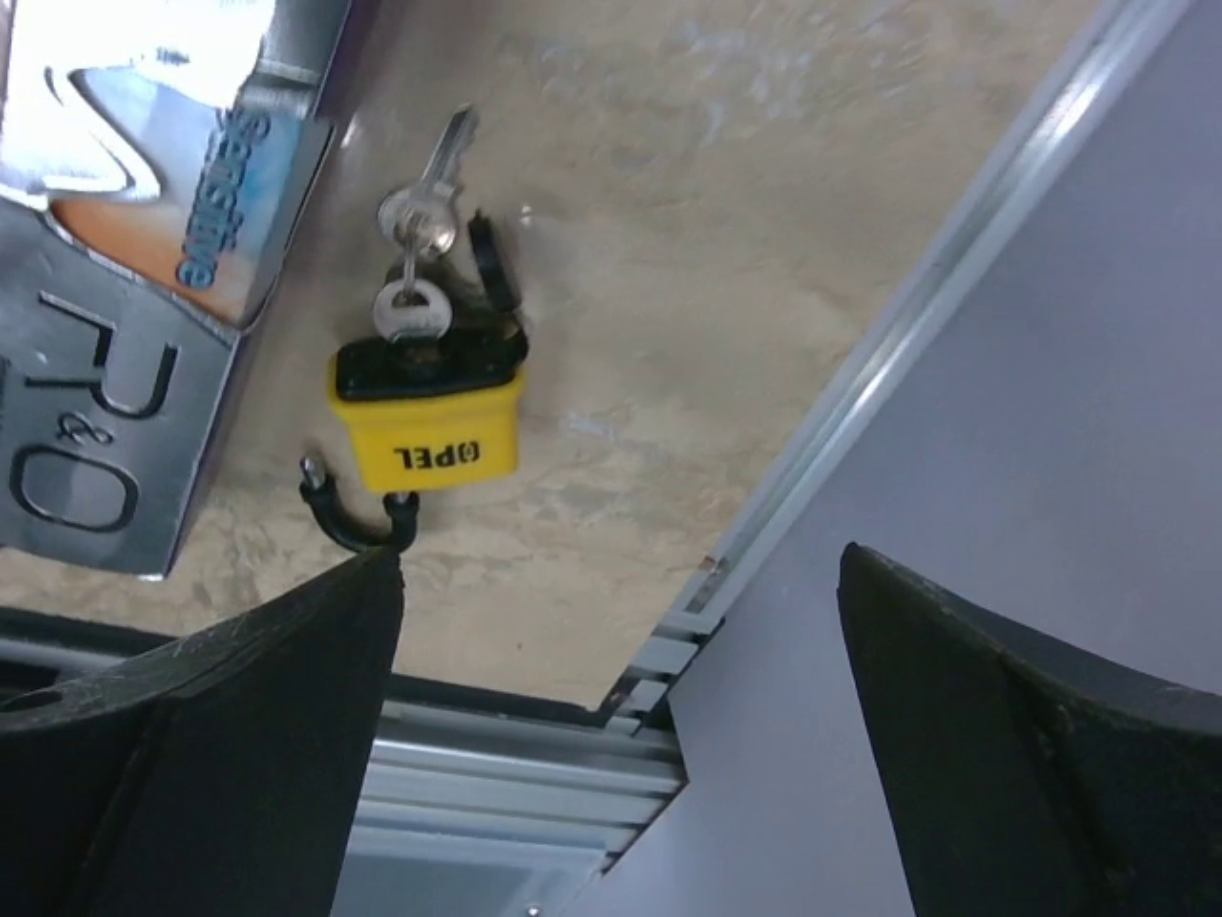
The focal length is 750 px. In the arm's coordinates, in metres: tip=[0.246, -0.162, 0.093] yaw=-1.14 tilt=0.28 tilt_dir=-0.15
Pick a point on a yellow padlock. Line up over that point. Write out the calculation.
Yellow padlock: pixel (426, 425)
Where the gripper would land: (573, 351)
Gap right in the image ≈ -0.041 m
Gap up in the image ≈ -0.003 m
Image right, in the arm's axes = (cos(yaw), sin(yaw)) = (cos(-1.14), sin(-1.14)) = (0.418, -0.909)
Image up, in the arm's axes = (-sin(yaw), cos(yaw)) = (0.909, 0.418)
Move = gap right × image right + gap up × image up = -0.041 × (0.418, -0.909) + (-0.003) × (0.909, 0.418) = (-0.020, 0.036) m
Target = tip + move = (0.246, -0.162) + (-0.020, 0.036) = (0.226, -0.126) m
Length of the move = √((-0.020)² + 0.036²) = 0.041 m
Lined up before moving (within 0.02 m)? 0.041 ≥ 0.02, so no
